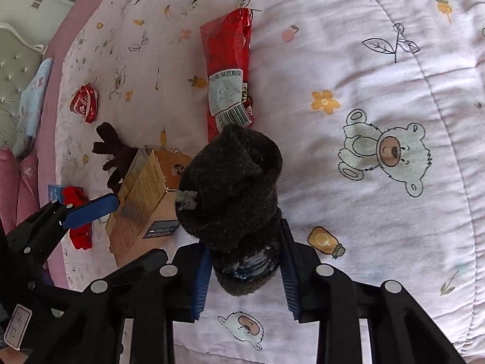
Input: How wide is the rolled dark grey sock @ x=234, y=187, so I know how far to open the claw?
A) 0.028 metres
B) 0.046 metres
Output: B
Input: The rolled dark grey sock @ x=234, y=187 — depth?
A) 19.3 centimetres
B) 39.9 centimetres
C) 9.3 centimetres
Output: C
